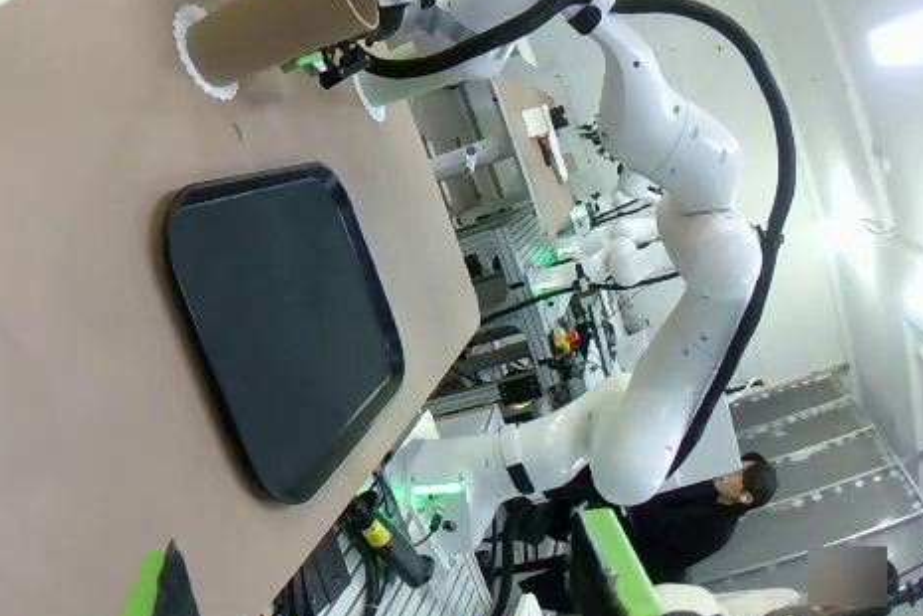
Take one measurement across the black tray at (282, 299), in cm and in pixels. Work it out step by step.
Actual size ≈ 26.4 cm
Edge pixels: (236, 179), (342, 460)
Apparent size = √((342 - 236)² + (460 - 179)²) = 300 px
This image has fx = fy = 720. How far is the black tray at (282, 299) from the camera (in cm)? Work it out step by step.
Depth = focal length · actual size / apparent size = 720 · 26.4 / 300 = 63.4 cm
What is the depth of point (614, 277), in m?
2.657
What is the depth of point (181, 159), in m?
0.554
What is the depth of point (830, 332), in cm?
422.2
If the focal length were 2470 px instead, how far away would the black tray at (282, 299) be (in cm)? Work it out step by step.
Depth = focal length · actual size / apparent size = 2470 · 26.4 / 300 = 217.4 cm
